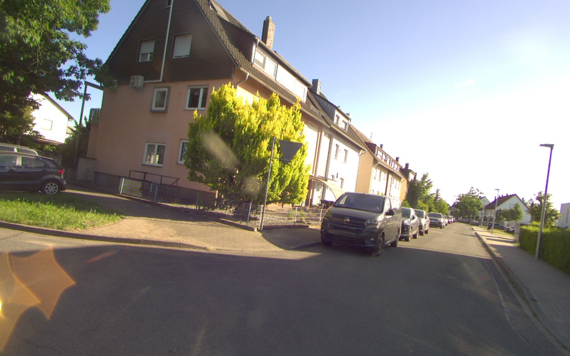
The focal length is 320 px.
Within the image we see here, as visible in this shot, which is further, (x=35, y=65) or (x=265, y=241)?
(x=35, y=65)

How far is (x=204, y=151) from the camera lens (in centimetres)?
1142

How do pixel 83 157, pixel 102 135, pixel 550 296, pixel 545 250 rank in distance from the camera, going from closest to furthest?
pixel 550 296, pixel 545 250, pixel 102 135, pixel 83 157

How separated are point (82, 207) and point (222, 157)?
4.55 m

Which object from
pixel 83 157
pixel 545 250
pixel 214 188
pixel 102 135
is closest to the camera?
pixel 214 188

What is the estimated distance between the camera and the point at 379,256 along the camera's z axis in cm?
947

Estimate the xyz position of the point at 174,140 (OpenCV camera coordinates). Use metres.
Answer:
(-6.08, -1.96, 17.51)

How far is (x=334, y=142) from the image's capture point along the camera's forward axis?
2758 centimetres

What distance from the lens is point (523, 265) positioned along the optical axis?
11.9 meters

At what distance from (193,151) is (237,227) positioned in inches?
151

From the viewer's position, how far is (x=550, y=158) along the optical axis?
1518cm

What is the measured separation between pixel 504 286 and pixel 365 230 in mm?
3702

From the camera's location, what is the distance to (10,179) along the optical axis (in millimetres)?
10852

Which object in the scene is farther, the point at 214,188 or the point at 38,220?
the point at 214,188

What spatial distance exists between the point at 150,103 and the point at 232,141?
28.2 feet

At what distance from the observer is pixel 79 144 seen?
23247 millimetres

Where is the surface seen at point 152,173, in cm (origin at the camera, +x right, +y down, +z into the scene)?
(-757, -27, 1813)

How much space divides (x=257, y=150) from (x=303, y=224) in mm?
5195

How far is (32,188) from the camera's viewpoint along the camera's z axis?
11.4m

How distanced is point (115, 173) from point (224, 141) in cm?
1152

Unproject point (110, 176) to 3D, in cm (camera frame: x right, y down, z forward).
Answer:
(-1103, -8, 2010)

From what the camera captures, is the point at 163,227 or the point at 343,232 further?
the point at 343,232

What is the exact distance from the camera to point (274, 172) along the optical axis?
10.8m
